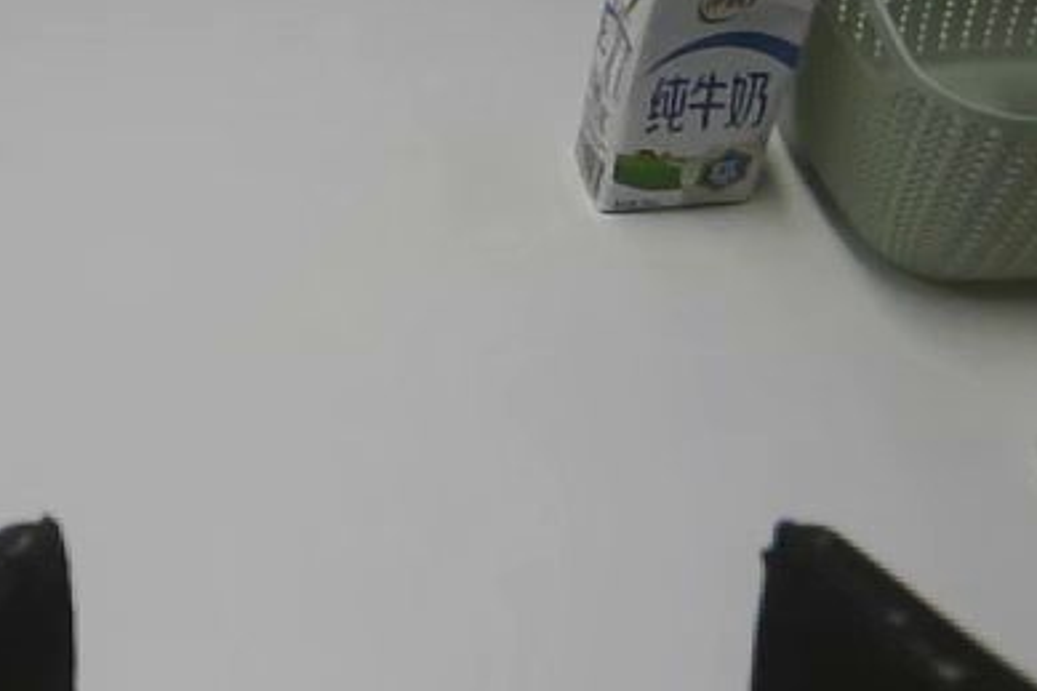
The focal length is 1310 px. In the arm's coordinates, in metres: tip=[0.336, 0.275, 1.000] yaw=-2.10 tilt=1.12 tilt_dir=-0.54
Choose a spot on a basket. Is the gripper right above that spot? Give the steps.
Basket: pixel (1025, 182)
Going straight down, the gripper lands: below the picture
Error right in the picture ≈ 0.202 m
Error up in the picture ≈ 0.247 m
Picture right, in the arm's axes = (cos(yaw), sin(yaw)) = (cos(-2.10), sin(-2.10)) = (-0.505, -0.863)
Picture up, in the arm's axes = (-sin(yaw), cos(yaw)) = (0.863, -0.505)
Move = error right · picture right + error up · picture up = 0.202 · (-0.505, -0.863) + 0.247 · (0.863, -0.505) = (0.111, -0.299) m
New position = tip + move = (0.336, 0.275) + (0.111, -0.299) = (0.447, -0.024) m
Length of the move = √(0.111² + (-0.299)²) = 0.319 m
Lined up (within 0.02 m)? 0.319 ≥ 0.02, so no
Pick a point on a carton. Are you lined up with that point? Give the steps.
Carton: pixel (691, 102)
Going straight down, the gripper lands: below the picture
Error right in the picture ≈ 0.108 m
Error up in the picture ≈ 0.299 m
Picture right, in the arm's axes = (cos(yaw), sin(yaw)) = (cos(-2.10), sin(-2.10)) = (-0.505, -0.863)
Picture up, in the arm's axes = (-sin(yaw), cos(yaw)) = (0.863, -0.505)
Move = error right · picture right + error up · picture up = 0.108 · (-0.505, -0.863) + 0.299 · (0.863, -0.505) = (0.203, -0.244) m
New position = tip + move = (0.336, 0.275) + (0.203, -0.244) = (0.539, 0.031) m
Length of the move = √(0.203² + (-0.244)²) = 0.317 m
Lined up (within 0.02 m)? 0.317 ≥ 0.02, so no
